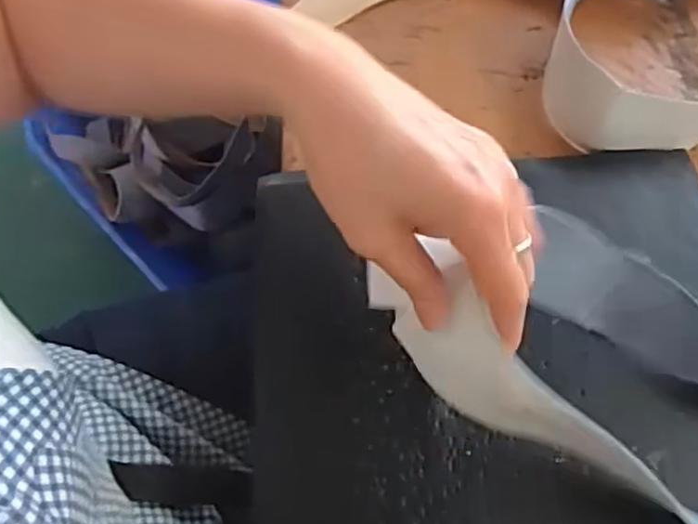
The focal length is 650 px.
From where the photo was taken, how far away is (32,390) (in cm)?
28.0

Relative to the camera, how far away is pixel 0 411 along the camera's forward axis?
263 mm

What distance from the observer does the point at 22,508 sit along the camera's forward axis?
252 mm

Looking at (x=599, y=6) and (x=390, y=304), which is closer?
(x=390, y=304)

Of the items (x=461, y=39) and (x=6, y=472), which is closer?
(x=6, y=472)

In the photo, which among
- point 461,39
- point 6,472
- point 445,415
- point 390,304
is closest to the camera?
point 6,472

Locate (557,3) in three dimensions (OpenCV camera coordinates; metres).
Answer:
(0.179, -0.222, 0.522)

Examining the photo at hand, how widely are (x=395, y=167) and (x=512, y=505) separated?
25.4 cm

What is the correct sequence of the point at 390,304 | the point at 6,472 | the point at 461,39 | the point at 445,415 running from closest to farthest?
the point at 6,472 < the point at 390,304 < the point at 445,415 < the point at 461,39

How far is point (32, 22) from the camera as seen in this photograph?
339mm

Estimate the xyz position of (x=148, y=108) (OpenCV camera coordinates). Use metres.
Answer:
(-0.108, -0.085, 0.365)

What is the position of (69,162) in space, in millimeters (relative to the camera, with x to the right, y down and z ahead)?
(-447, -166, 1109)

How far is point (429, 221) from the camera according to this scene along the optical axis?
0.836 ft

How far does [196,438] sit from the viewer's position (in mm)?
477

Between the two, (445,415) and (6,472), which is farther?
(445,415)

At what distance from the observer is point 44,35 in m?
0.341

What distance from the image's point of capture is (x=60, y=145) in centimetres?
111.0

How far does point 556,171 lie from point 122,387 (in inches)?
13.35

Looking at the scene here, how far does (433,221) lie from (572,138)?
0.265 m

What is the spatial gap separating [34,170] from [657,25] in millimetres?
949

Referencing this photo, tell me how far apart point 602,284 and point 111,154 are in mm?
938

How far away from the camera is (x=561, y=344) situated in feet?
1.298

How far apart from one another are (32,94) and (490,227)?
27.2 centimetres
